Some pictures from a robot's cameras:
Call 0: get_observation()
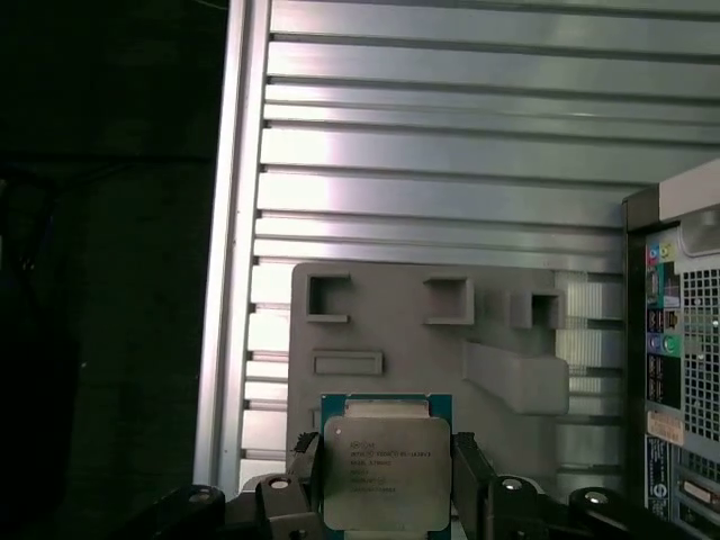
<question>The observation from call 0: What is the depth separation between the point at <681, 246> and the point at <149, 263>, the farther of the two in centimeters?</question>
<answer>Around 88.2 cm</answer>
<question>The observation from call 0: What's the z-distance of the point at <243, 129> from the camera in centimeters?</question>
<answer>Around 38.8 cm</answer>
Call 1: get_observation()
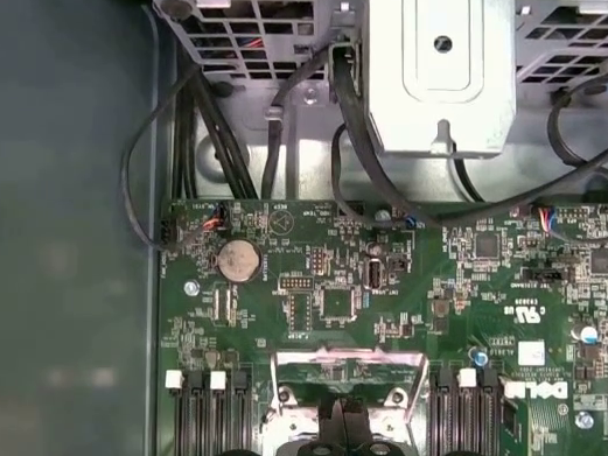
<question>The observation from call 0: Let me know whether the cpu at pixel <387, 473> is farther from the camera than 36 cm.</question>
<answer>No</answer>
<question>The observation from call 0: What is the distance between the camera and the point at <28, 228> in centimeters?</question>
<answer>Around 115.8 cm</answer>
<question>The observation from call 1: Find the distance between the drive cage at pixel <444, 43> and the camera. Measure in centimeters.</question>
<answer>Around 15.1 cm</answer>
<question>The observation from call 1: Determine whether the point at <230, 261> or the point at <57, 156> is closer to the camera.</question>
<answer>The point at <57, 156></answer>
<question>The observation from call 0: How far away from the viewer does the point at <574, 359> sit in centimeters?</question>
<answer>Around 36.9 cm</answer>
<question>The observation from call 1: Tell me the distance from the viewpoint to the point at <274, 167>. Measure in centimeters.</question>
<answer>Around 24.6 cm</answer>
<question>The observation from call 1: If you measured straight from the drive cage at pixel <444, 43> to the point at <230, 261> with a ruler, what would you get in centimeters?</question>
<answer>Around 13.5 cm</answer>
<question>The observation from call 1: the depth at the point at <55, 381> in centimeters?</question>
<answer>Around 14.6 cm</answer>
